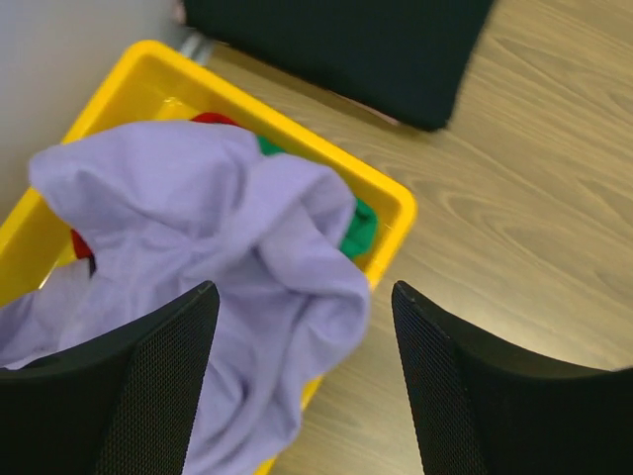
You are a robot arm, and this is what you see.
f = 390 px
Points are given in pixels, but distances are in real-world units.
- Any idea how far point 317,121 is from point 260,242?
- 8.1 inches
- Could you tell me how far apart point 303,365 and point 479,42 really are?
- 13.6 inches or so.
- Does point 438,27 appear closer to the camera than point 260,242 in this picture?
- nope
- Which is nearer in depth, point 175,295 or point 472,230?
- The nearer one is point 175,295.
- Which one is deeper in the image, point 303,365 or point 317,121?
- point 317,121
